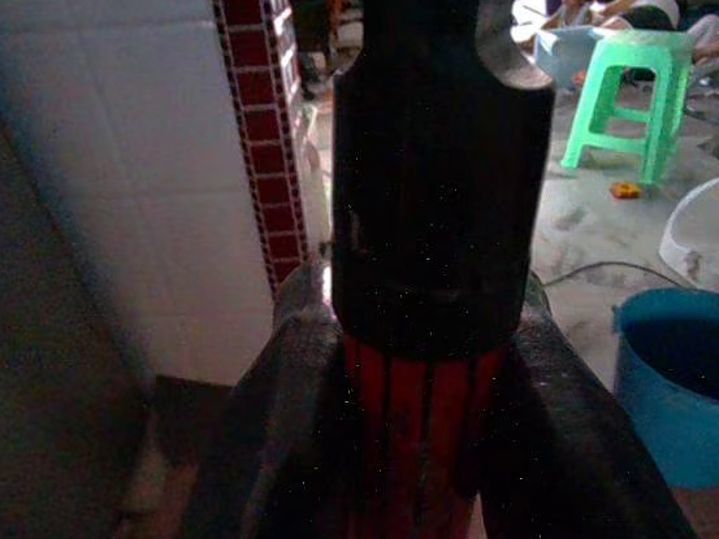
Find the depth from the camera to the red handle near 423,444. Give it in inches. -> 2.6 in
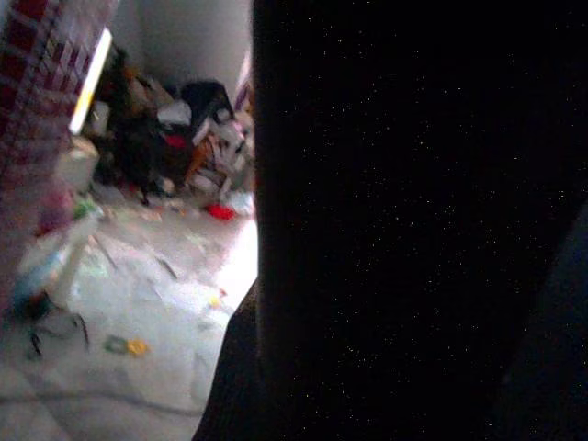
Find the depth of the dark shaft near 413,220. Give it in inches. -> 2.1 in
